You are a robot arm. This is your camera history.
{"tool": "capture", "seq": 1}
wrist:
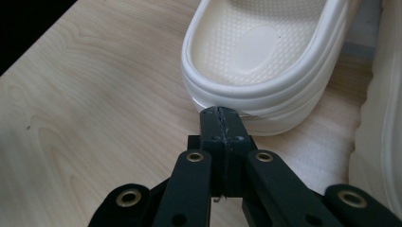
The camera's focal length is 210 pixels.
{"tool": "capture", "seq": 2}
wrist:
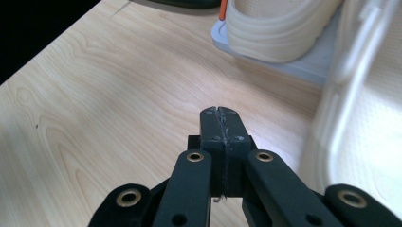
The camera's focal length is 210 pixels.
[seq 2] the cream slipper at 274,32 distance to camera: 16.4 cm
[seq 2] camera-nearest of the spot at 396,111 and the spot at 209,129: The spot at 209,129
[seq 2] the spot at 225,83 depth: 21.9 cm
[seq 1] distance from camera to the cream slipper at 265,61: 13.4 cm
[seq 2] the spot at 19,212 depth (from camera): 21.2 cm
